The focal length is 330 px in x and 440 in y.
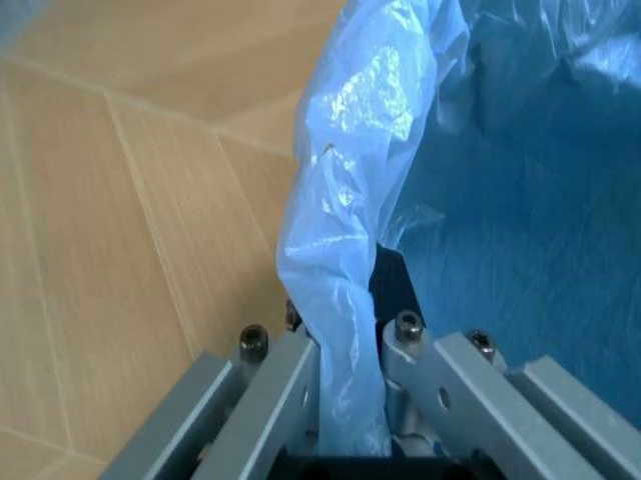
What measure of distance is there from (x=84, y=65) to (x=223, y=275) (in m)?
0.40

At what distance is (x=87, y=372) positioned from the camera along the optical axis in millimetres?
376

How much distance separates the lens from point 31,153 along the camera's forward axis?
1.570ft

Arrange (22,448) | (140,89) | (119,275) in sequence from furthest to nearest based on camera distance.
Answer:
(140,89) → (119,275) → (22,448)

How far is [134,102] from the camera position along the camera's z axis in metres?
0.55

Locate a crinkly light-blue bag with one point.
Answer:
(351, 230)

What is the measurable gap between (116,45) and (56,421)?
494mm

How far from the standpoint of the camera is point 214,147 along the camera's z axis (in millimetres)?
533

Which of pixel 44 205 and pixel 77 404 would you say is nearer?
pixel 77 404

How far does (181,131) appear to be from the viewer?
1.760 feet

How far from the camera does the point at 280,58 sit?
0.65 metres

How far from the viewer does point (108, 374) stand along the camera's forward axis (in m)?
0.38

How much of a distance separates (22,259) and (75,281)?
0.07 m

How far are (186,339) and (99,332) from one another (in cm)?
10.4

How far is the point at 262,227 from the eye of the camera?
1.603ft

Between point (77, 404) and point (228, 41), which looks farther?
point (228, 41)

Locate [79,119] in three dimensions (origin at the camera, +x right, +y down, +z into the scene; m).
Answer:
(-0.383, -0.148, 0.515)

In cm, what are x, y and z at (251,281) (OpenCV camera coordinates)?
(-9.2, 4.1, 45.3)
